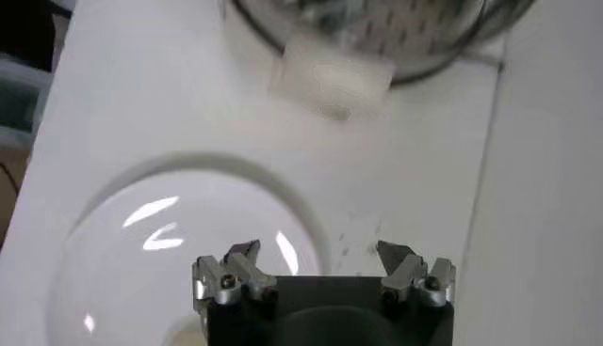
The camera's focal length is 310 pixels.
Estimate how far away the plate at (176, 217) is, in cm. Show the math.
True size: about 19.4 cm
Edges: (129, 186), (196, 323)
Apparent size = sqrt((196 - 129)^2 + (323 - 186)^2) = 153 px
Depth = focal length * true size / apparent size = 310 * 19.4 / 153 = 39.3 cm
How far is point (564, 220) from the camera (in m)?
0.348
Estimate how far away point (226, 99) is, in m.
0.418
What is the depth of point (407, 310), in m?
0.140
